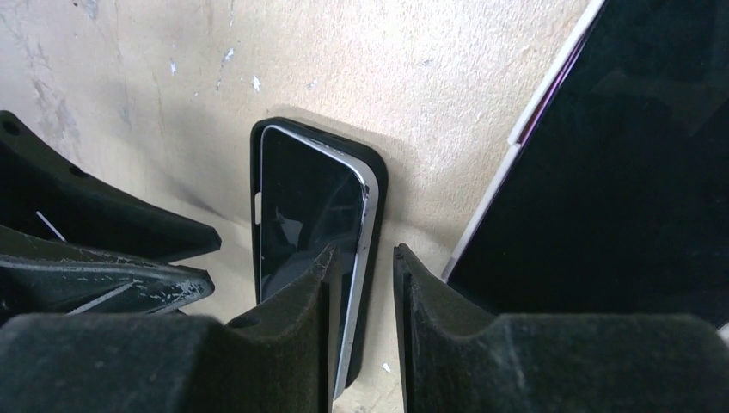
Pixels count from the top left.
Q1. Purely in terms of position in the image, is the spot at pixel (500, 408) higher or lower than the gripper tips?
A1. lower

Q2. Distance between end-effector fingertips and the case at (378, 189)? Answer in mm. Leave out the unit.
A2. 26

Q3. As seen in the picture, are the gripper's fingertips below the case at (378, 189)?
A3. yes

